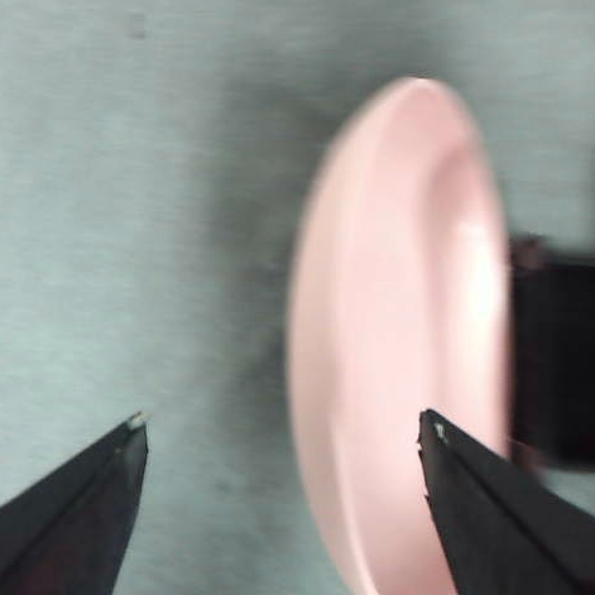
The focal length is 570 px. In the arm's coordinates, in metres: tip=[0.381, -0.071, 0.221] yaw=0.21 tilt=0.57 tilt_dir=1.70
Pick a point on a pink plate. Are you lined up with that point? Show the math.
Pink plate: pixel (399, 294)
Where the gripper would land: (270, 421)
Offset right in the picture ≈ 0.057 m
Offset up in the picture ≈ 0.056 m
Picture right, in the arm's axes = (cos(yaw), sin(yaw)) = (cos(0.21), sin(0.21)) = (0.978, 0.208)
Picture up, in the arm's axes = (-sin(yaw), cos(yaw)) = (-0.208, 0.978)
Move = offset right × picture right + offset up × picture up = 0.057 × (0.978, 0.208) + 0.056 × (-0.208, 0.978) = (0.044, 0.067) m
Goal = tip + move = (0.381, -0.071) + (0.044, 0.067) = (0.425, -0.004) m
Distance to move = √(0.044² + 0.067²) = 0.080 m
Lined up (within 0.02 m)? 0.080 ≥ 0.02, so no
